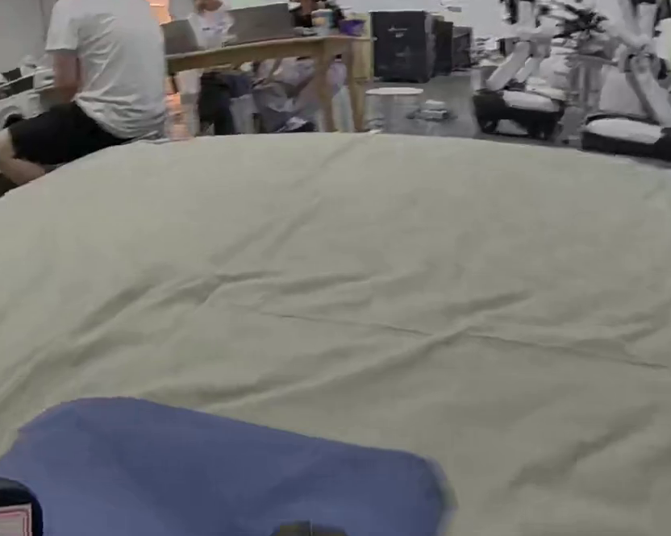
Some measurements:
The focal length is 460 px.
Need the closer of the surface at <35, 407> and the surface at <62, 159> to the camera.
the surface at <35, 407>

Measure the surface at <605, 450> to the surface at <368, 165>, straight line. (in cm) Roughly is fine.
about 66 cm

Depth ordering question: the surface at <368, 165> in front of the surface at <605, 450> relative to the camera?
no

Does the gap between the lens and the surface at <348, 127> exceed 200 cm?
yes

